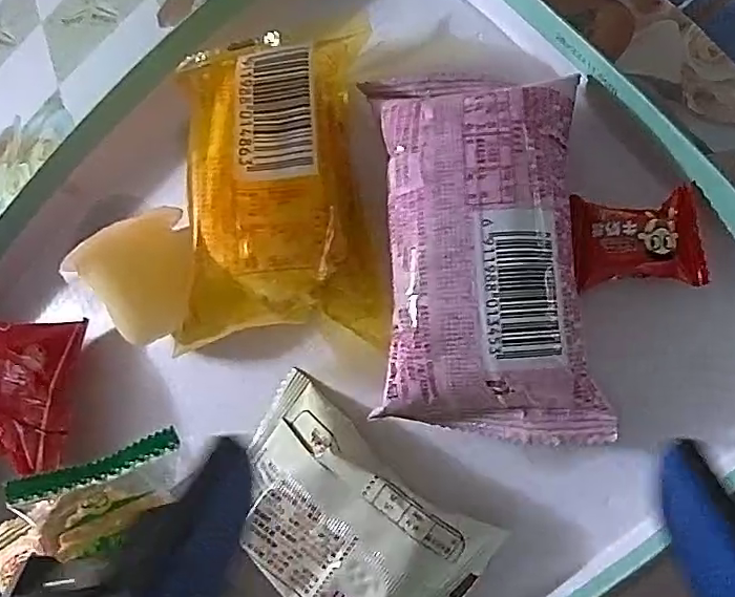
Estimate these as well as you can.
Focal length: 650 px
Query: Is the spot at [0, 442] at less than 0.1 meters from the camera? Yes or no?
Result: No.
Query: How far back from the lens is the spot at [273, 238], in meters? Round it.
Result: 0.18 meters.
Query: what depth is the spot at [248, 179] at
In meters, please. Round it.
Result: 0.18 meters.
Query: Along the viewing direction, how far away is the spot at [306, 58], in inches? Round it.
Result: 8 inches.
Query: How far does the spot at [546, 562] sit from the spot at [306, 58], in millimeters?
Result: 170 millimeters.
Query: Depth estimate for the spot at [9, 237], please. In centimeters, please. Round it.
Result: 25 centimeters.
